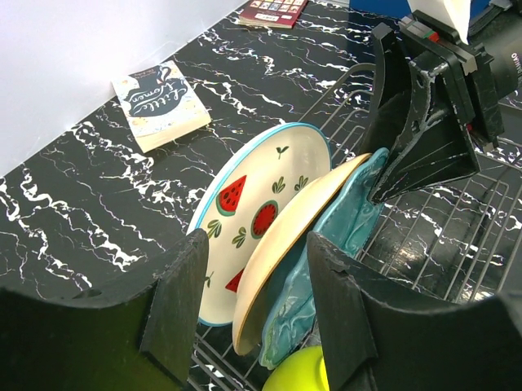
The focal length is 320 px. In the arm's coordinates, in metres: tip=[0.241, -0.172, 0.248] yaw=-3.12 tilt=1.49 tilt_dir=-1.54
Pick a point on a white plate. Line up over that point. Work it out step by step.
White plate: pixel (256, 183)
Spot straight below the gripper: (276, 301)
Gap right in the image ≈ -0.014 m
Gap up in the image ≈ 0.098 m
Image right, in the arm's axes = (cos(yaw), sin(yaw)) = (cos(-3.12), sin(-3.12)) = (-1.000, -0.022)
Image up, in the arm's axes = (-sin(yaw), cos(yaw)) = (0.022, -1.000)
Move = gap right · image right + gap up · image up = -0.014 · (-1.000, -0.022) + 0.098 · (0.022, -1.000) = (0.016, -0.098) m
New position = tip + move = (0.241, -0.172) + (0.016, -0.098) = (0.257, -0.270) m
Distance to move = √(0.016² + (-0.098)²) = 0.099 m
Lined up already (within 0.02 m)? 0.099 ≥ 0.02, so no
